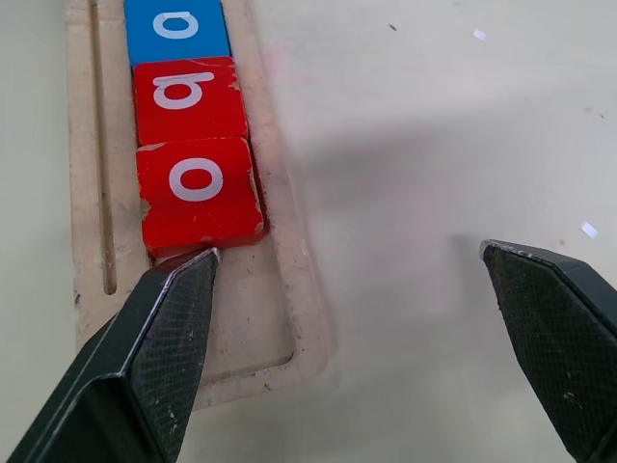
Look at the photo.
1. Work out whether pixel (124, 204) or pixel (549, 330) is the more distant one.
pixel (124, 204)
2. Ranking pixel (229, 297) and pixel (486, 47) by distance from the camera, which comes out farther?
pixel (486, 47)
3. how far pixel (486, 47) from pixel (86, 150)
In inches, please. Round it.
6 inches
4. Please tell me the depth of pixel (402, 222) as seen from the camera. In inches, please. Round it.
4 inches
5. I'd like the distance from the camera to pixel (86, 150). In inches, please. Round it.
4 inches
6. Checking: how far is pixel (230, 117) from my camera right now? In inches, please. Round it.
4 inches
